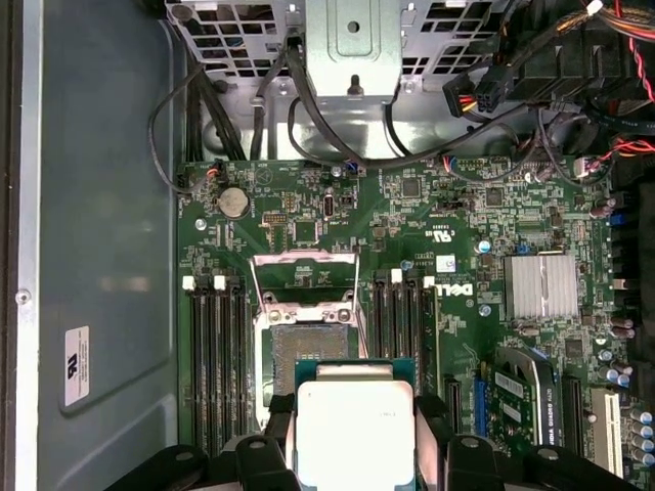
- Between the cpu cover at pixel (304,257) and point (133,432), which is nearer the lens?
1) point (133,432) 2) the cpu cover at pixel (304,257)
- 1
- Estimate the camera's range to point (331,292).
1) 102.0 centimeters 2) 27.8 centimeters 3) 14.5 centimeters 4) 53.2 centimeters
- 2
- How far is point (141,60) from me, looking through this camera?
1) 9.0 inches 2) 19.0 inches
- 1
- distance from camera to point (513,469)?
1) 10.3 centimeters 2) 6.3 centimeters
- 1
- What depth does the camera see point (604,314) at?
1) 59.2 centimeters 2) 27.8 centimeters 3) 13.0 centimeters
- 2
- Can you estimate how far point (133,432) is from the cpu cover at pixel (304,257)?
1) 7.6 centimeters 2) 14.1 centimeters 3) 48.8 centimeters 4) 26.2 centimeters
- 2
